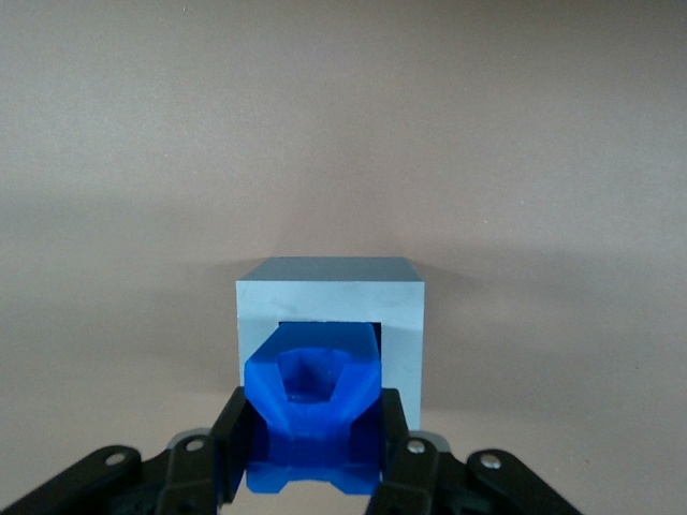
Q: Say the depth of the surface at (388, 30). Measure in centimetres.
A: Somewhere near 24.9 centimetres.
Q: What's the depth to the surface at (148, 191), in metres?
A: It's roughly 0.264 metres from the lens.
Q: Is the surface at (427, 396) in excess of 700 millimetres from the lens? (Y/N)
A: N
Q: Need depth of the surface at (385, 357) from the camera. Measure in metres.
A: It's roughly 0.201 metres from the lens.
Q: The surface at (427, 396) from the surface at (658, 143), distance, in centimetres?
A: Looks like 22.2 centimetres.
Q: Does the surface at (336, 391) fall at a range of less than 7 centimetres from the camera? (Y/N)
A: N
